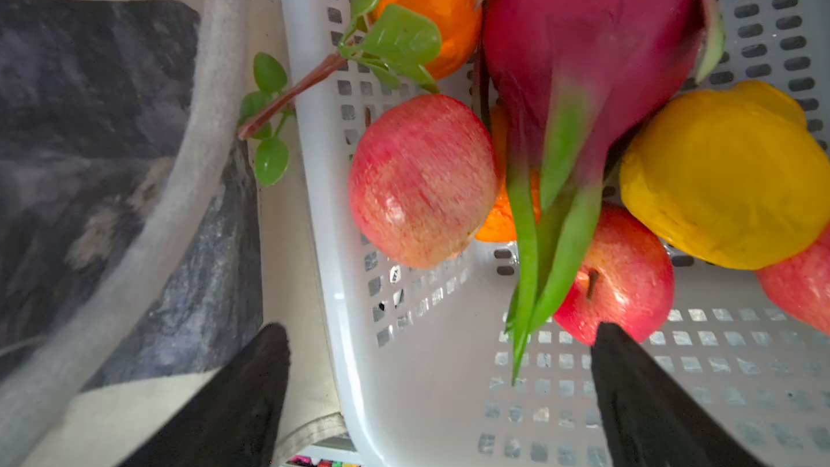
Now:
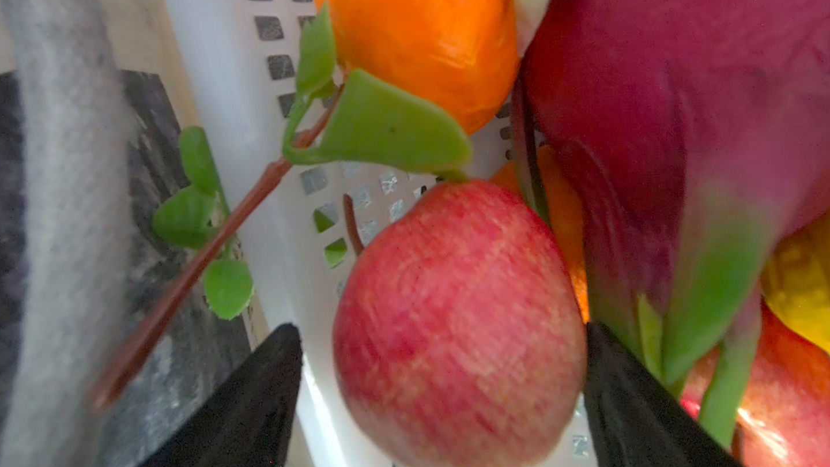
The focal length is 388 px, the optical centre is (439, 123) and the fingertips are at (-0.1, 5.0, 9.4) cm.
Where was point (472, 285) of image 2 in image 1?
[426, 129]
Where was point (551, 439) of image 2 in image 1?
[462, 222]
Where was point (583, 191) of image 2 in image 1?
[508, 106]
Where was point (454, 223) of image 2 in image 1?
[423, 104]
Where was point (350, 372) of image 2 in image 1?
[360, 170]
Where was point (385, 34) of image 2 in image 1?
out of view
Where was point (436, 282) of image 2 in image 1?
[407, 126]
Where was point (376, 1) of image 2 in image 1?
out of view
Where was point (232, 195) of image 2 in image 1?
[298, 77]
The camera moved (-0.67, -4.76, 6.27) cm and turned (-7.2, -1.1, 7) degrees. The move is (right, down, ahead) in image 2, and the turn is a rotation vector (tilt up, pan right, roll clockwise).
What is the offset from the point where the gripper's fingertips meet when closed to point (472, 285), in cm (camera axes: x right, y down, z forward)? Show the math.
In image 1: (426, 129)
Lens distortion: small
With the camera's turn undone = (426, 129) rotated by (7.2, 1.1, -7) degrees = (431, 81)
Disparity in y = 81 - 285 = -204 px
Pixels from centre = 81 - 123 = -42 px
Depth = (focal length * move down - pixels from centre * move ahead) / disparity = (388 * (-4.76) - (-42) * 6.27) / (-204) = (-1846.88 - (-263.34)) / (-204) = -1583.54 / (-204) = 7.8 cm
Right of the camera: about 0.7 cm
Down from the camera: about 3.0 cm
From the fingertips = (right, down, depth) - fingertips = (0.7, 3.0, 7.8) - (-0.1, 5.0, 9.4) = (0.8, -2.0, -1.6) cm
Between the fingers? no
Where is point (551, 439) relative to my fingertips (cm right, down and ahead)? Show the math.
In image 1: (462, 222)
Lens distortion: small
With the camera's turn undone = (462, 222) rotated by (7.2, 1.1, -7) degrees = (478, 168)
Disparity in y = 168 - 439 = -271 px
Pixels from centre = 168 - 123 = 45 px
Depth = (focal length * move down - pixels from centre * move ahead) / disparity = (388 * (-4.76) - 45 * 6.27) / (-271) = (-1846.88 - 282.15) / (-271) = -2129.03 / (-271) = 7.9 cm
Right of the camera: about 2.3 cm
Down from the camera: about 6.0 cm
From the fingertips = (right, down, depth) - fingertips = (2.3, 6.0, 7.9) - (-0.1, 5.0, 9.4) = (2.4, 1.0, -1.5) cm
Between the fingers? maybe
